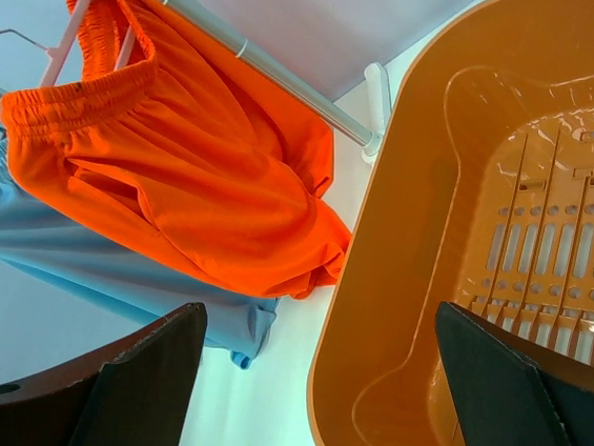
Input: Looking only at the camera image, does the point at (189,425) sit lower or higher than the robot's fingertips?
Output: lower
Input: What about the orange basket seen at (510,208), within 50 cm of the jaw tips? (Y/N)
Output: Y
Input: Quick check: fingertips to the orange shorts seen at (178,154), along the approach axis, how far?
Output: 34.5 cm
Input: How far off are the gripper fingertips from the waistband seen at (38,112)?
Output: 41.0 cm
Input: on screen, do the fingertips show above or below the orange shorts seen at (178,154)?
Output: below
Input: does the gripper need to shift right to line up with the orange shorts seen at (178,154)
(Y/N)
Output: N
